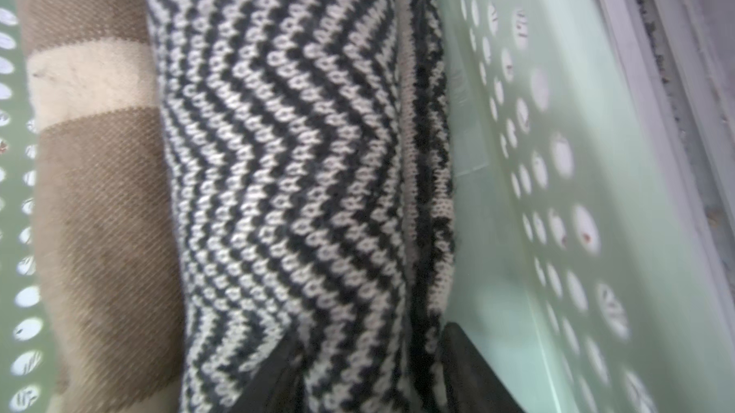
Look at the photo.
- left or right of the jaws: the basket at pixel <579, 241>
[A] left
[B] right
- [B] right
- gap between jaw tips and the tan roll at pixel <102, 219>?
[A] 4.8 inches
[B] 2.4 inches
- [A] 4.8 inches
- Please report the up or down distance, in the wrist camera image, between the gripper's pointing line and the basket at pixel <579, 241>.
[A] 1.9 inches up
[B] 1.9 inches down
- [A] 1.9 inches up
